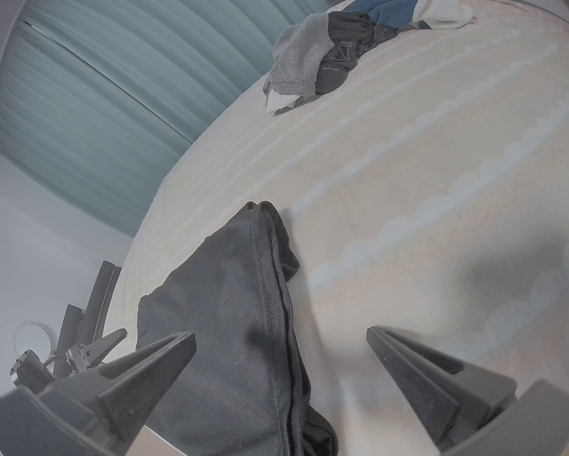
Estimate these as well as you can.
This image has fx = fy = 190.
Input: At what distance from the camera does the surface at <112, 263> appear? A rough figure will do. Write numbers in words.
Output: sixty-eight inches
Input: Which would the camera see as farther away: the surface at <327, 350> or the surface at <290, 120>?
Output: the surface at <290, 120>
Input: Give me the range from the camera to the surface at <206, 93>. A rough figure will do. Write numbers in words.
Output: forty-six inches
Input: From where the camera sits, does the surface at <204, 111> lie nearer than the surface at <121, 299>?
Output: nope
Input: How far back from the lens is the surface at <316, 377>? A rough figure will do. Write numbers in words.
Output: four inches
